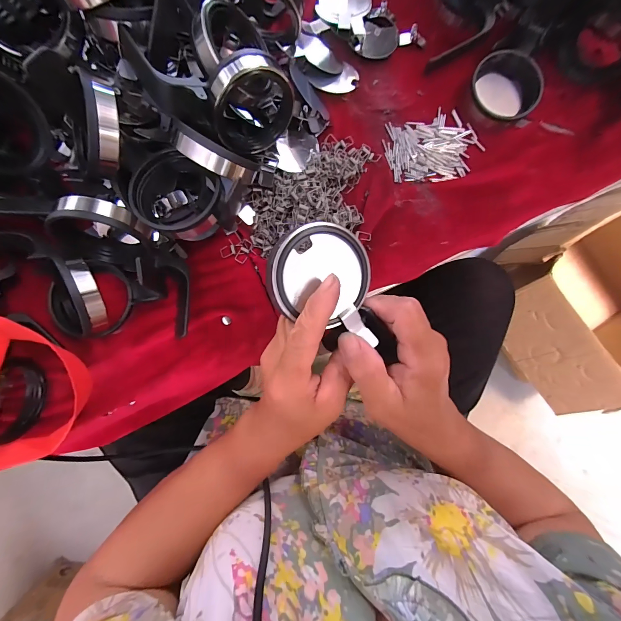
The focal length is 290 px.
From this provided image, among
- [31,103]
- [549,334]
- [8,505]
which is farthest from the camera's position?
[8,505]

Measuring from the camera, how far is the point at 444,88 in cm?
32.2

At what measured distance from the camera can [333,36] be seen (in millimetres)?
319

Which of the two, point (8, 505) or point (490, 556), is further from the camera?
point (8, 505)

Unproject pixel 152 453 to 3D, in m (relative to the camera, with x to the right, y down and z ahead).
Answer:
(-0.204, 0.185, 0.375)

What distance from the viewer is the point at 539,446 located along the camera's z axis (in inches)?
38.29

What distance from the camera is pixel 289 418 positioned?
20.8 centimetres

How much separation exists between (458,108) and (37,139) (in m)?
0.410

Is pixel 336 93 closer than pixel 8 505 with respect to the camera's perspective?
Yes

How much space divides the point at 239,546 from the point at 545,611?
0.193 metres

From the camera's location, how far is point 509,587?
183 mm

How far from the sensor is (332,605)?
0.575 ft

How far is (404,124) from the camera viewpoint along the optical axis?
316 millimetres

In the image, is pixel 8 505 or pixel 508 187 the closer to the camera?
pixel 508 187

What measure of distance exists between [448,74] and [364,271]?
283 millimetres

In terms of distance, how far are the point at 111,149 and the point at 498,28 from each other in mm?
404

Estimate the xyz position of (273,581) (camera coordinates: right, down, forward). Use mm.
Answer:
(-23, 171, 184)

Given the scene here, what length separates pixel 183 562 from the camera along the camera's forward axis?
8.89 inches

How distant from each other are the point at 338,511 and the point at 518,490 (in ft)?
0.565

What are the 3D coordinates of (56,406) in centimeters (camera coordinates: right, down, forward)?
(-23.6, 8.9, 26.9)

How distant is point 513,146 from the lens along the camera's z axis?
0.320 meters

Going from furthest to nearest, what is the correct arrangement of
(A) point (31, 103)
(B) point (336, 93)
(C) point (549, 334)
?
(C) point (549, 334) → (B) point (336, 93) → (A) point (31, 103)

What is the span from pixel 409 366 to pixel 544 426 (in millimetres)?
1137
